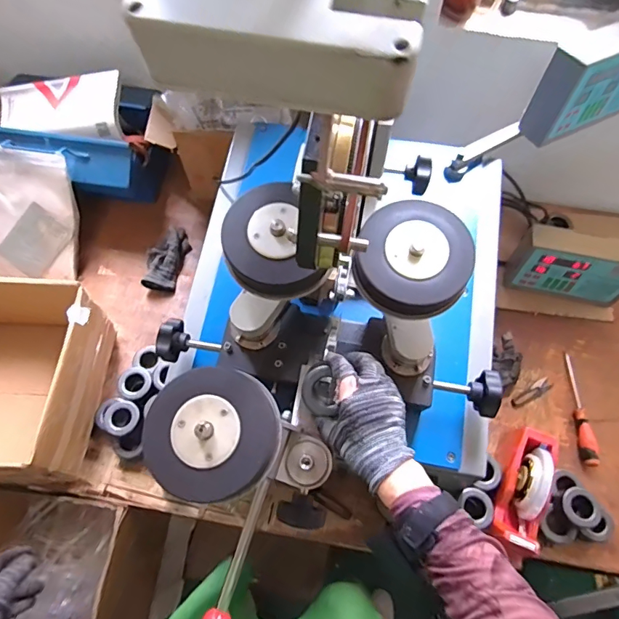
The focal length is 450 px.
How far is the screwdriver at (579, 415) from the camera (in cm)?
86.0
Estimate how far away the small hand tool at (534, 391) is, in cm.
89.1
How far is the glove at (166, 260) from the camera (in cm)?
100.2
